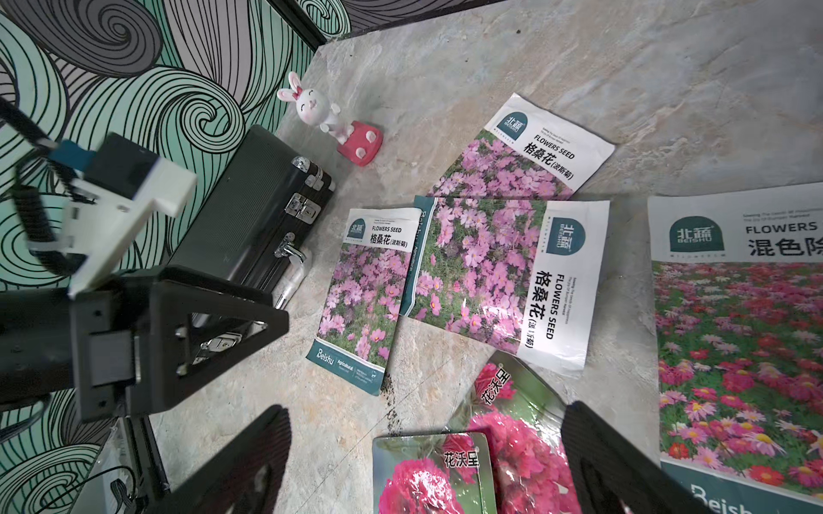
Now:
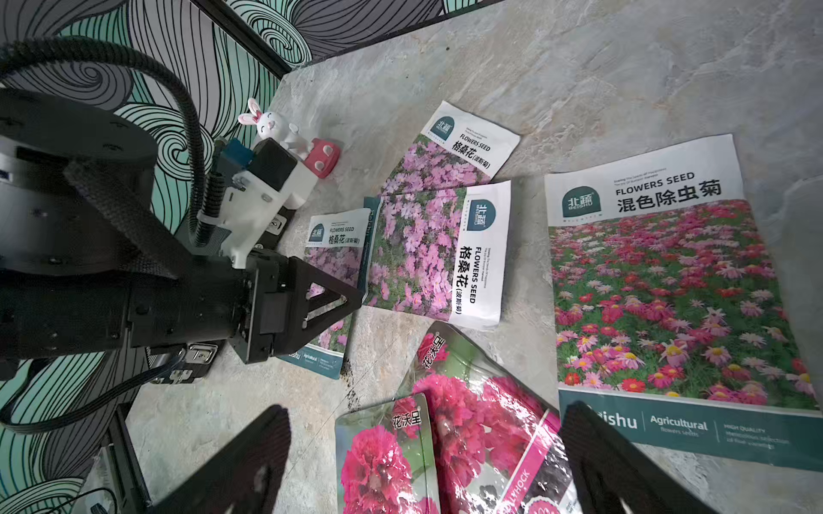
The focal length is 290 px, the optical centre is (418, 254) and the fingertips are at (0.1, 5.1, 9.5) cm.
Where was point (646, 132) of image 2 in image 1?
[791, 158]
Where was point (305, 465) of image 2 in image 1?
[337, 482]
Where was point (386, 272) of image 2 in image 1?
[439, 285]
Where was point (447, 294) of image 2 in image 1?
[516, 323]
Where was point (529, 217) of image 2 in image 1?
[622, 244]
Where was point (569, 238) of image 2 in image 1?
[678, 277]
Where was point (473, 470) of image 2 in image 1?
out of view
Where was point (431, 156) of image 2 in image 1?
[496, 156]
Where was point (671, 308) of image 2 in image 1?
out of view
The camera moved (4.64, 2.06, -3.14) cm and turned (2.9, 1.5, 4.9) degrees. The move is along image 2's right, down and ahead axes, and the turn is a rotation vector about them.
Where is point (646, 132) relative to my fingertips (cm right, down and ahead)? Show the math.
Same point in image 1: (791, 158)
Lens distortion: small
Corrected for the turn = (791, 158) rotated by (-2.9, -1.5, -4.9) degrees = (757, 147)
Parallax in x = 757 - 646 = 111 px
Pixels from centre = 757 - 418 = 339 px
Depth = (focal length · move right - pixels from centre · move ahead) / parallax = (290 · 4.64 - 339 · (-3.14)) / 111 = (1345.6 - (-1064.46)) / 111 = 2410.06 / 111 = 21.7 cm
Right of the camera ≈ 17.1 cm
Down from the camera ≈ -8.6 cm
Offset = (right, down, depth) - fingertips = (17.1, -8.6, 21.7) - (0.1, 5.1, 9.5) = (17.0, -13.7, 12.2) cm
Between the fingers? no
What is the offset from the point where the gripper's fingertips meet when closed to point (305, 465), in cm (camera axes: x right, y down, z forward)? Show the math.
Same point in image 1: (337, 482)
Lens distortion: small
Corrected for the turn = (337, 482) rotated by (-2.9, -1.5, -4.9) degrees = (347, 515)
Parallax in y = 515 - 465 = 50 px
Pixels from centre = 515 - 254 = 261 px
Depth = (focal length · move down - pixels from centre · move ahead) / parallax = (290 · 2.06 - 261 · (-3.14)) / 50 = (597.4 - (-819.54)) / 50 = 1416.94 / 50 = 28.3 cm
Right of the camera ≈ -11.2 cm
Down from the camera ≈ 19.3 cm
Offset = (right, down, depth) - fingertips = (-11.2, 19.3, 28.3) - (0.1, 5.1, 9.5) = (-11.3, 14.2, 18.8) cm
Between the fingers? no
